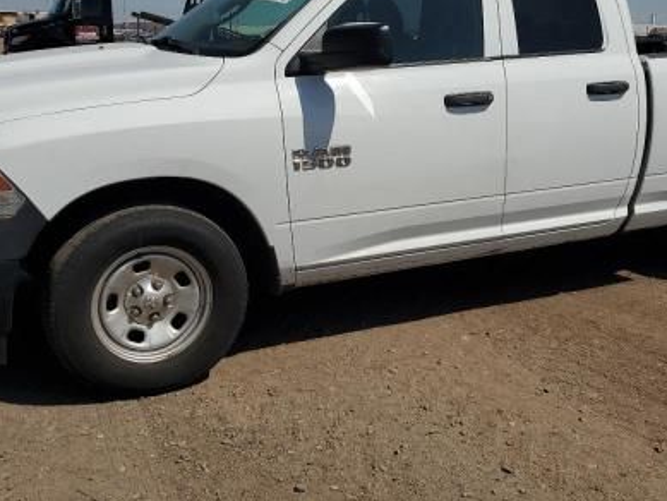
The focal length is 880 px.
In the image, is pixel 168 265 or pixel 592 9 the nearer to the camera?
pixel 168 265

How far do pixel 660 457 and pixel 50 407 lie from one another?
8.19 feet

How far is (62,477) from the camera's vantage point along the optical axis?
129 inches

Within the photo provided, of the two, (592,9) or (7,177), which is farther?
(592,9)

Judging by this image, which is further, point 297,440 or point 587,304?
point 587,304

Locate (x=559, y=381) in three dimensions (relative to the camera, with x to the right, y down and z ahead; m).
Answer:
(1.03, 0.60, 4.02)

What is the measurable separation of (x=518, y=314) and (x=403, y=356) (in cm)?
92

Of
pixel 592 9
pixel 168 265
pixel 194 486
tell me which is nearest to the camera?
pixel 194 486

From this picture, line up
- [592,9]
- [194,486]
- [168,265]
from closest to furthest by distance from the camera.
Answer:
1. [194,486]
2. [168,265]
3. [592,9]

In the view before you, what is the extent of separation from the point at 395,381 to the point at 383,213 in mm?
786

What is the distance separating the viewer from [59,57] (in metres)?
4.45

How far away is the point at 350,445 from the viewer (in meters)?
3.48

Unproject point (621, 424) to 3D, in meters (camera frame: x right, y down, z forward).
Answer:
(1.18, 0.71, 3.61)

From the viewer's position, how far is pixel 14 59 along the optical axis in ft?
14.6

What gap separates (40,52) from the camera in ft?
16.1

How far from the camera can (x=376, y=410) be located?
3.77m

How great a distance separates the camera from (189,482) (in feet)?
10.6

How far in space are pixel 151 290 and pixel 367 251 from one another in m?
1.04

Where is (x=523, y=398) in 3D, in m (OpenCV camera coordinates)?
(0.83, 0.65, 3.86)

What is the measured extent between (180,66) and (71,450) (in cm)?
169

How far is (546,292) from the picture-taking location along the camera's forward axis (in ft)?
17.5

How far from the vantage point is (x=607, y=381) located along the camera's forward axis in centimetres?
402

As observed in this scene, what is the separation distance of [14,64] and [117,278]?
4.33 feet
